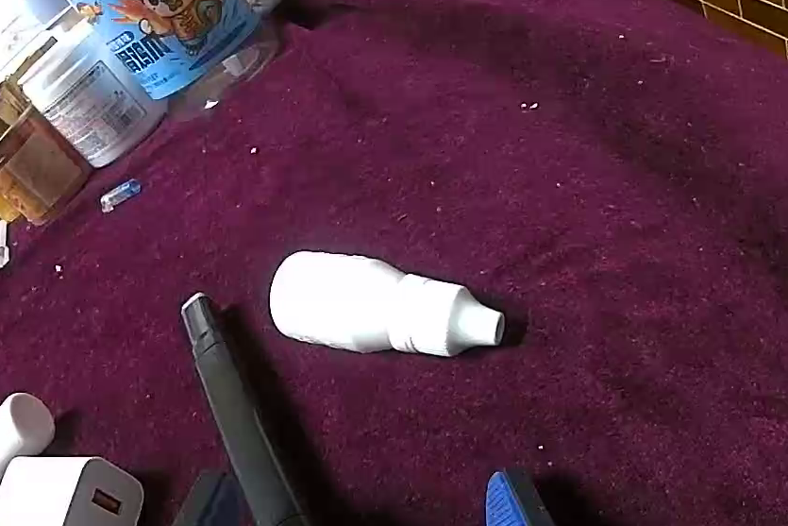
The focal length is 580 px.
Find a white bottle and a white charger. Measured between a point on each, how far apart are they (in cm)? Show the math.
White bottle: pixel (381, 303), depth ≈ 15.3 cm
White charger: pixel (60, 520), depth ≈ 15.3 cm
Difference in the image plane ≈ 11.6 cm
Depth difference = 15.3 − 15.3 = 0.0 cm
Distance = √(difference in the image plane² + depth difference²) = √(11.6² + 0.0²) = 11.6 cm
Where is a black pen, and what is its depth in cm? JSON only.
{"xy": [268, 468], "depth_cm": 14.6}
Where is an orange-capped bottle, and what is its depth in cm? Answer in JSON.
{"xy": [8, 440], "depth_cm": 21.1}
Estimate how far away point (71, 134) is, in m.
0.405
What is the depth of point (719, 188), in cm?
13.4
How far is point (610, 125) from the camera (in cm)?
17.0
